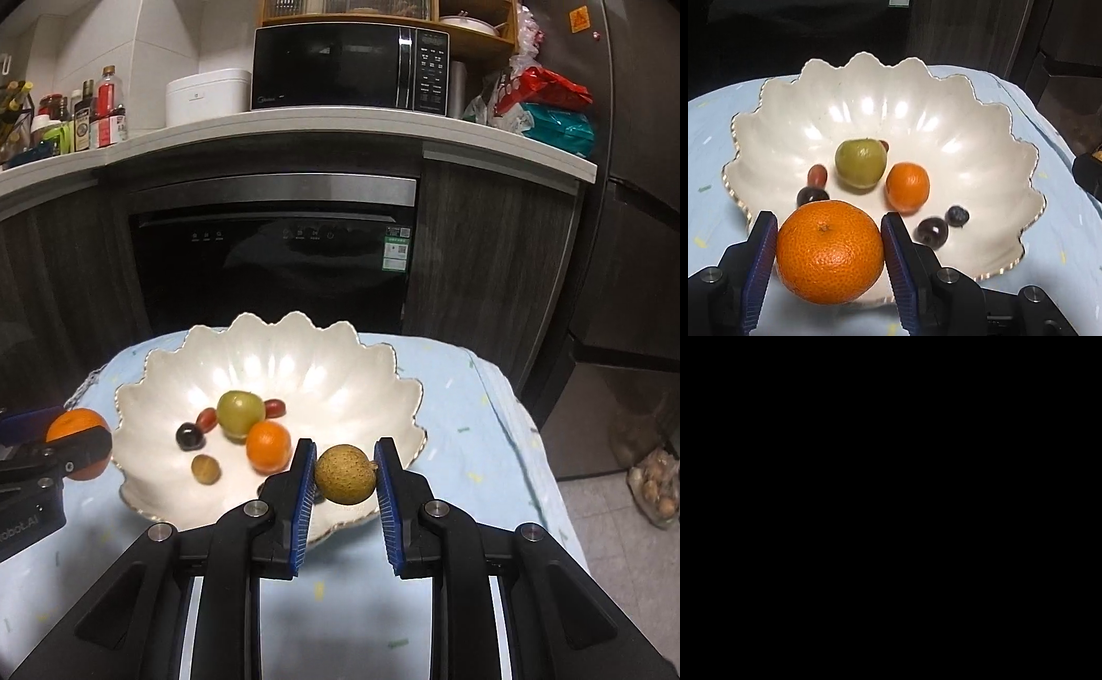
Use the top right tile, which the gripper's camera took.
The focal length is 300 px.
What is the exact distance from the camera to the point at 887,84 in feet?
1.116

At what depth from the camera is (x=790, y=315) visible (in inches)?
7.75

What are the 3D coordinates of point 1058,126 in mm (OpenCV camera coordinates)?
(505, -110, 810)

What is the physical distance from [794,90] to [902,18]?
35.3 cm

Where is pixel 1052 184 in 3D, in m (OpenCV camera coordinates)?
(0.197, 0.024, 0.331)

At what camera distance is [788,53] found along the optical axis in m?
0.520

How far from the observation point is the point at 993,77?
1.478 ft

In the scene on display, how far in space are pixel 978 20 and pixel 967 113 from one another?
391mm

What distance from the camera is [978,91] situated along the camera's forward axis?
1.389 feet

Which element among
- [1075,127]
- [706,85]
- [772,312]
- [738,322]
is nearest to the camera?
[738,322]

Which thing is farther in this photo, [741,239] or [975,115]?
[975,115]

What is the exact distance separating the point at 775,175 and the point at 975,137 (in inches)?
8.31

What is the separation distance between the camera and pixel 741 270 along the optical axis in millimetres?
74

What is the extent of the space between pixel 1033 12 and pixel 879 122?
1.838 ft

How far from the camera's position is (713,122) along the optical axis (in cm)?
30.7

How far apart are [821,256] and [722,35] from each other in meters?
0.520

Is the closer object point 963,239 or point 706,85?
point 963,239

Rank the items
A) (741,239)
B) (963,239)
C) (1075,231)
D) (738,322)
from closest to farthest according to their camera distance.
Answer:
(738,322), (741,239), (963,239), (1075,231)

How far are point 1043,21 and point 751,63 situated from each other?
67.0 centimetres

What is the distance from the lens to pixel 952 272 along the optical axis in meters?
0.083

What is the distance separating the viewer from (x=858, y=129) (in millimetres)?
330

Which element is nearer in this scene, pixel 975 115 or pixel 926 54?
pixel 975 115

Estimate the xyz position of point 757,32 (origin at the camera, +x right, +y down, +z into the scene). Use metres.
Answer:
(-0.243, -0.249, 0.463)
